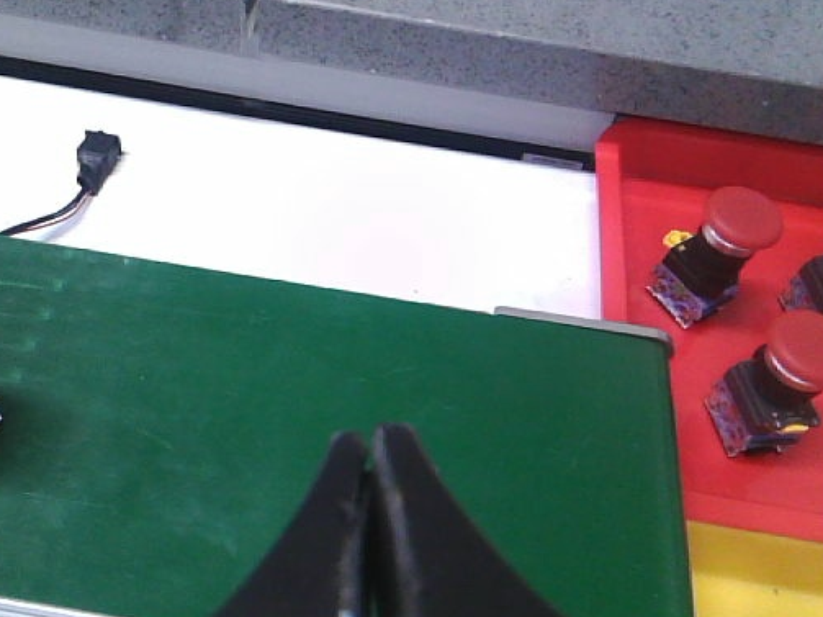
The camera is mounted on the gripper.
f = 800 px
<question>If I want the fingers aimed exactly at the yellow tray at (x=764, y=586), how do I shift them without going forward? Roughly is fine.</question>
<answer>Right: 17 cm, down: 18 cm.</answer>
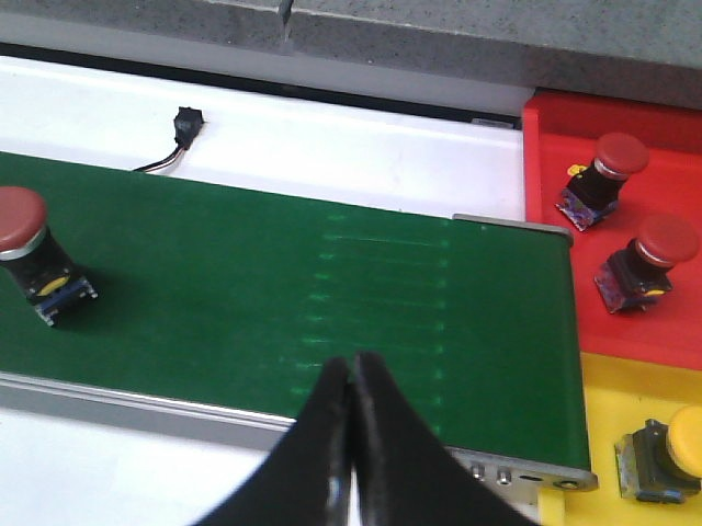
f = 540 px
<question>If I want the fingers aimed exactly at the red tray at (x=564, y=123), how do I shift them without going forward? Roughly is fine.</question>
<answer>Right: 19 cm, up: 1 cm.</answer>
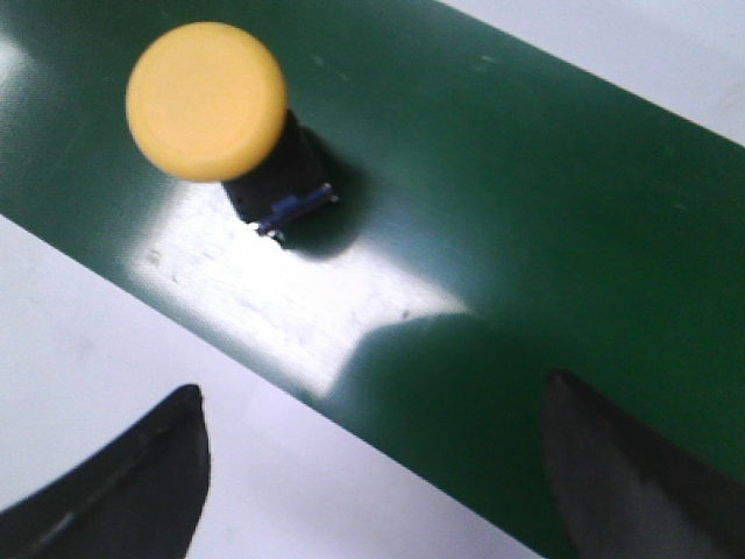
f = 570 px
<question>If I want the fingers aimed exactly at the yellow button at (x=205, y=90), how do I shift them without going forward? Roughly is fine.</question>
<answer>Left: 4 cm, up: 6 cm.</answer>
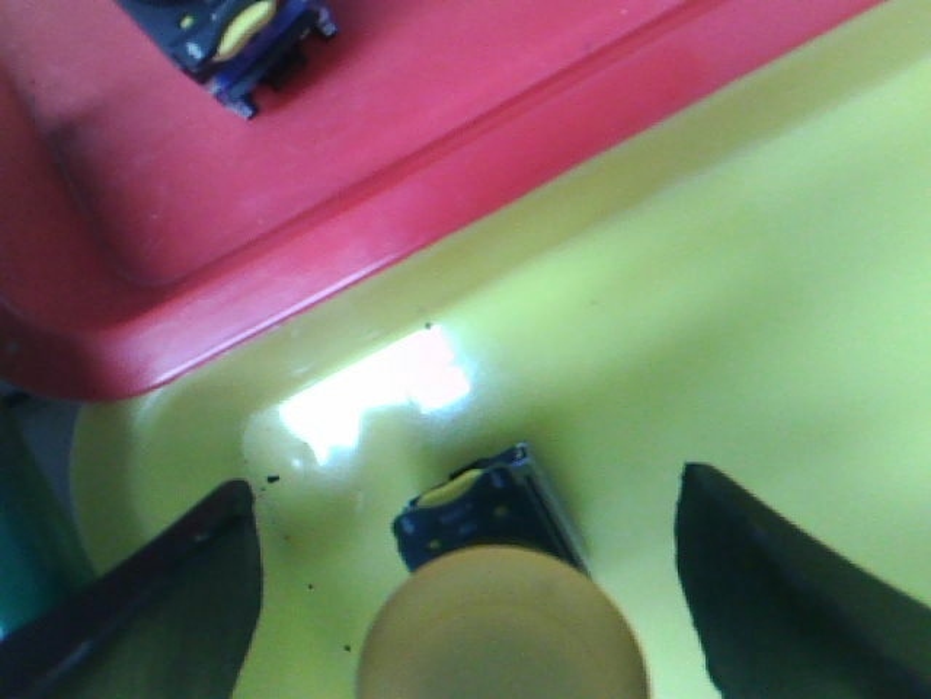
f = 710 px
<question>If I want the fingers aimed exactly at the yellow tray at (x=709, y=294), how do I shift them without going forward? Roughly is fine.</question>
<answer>Right: 5 cm, up: 2 cm.</answer>
